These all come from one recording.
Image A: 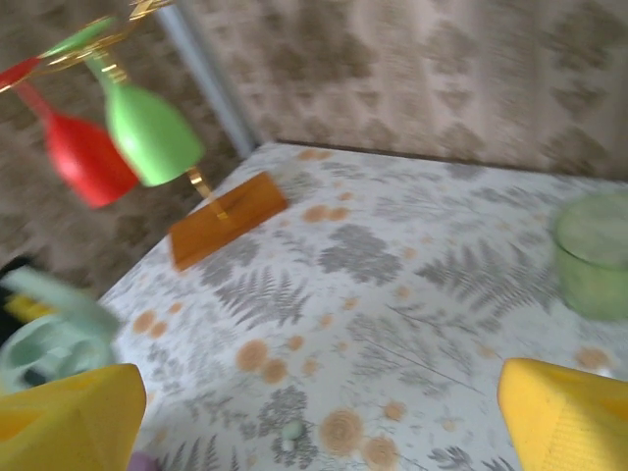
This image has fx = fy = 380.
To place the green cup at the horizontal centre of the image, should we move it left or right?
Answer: left
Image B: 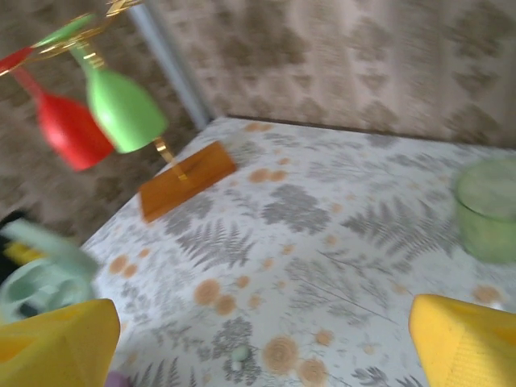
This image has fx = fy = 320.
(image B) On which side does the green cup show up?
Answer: right
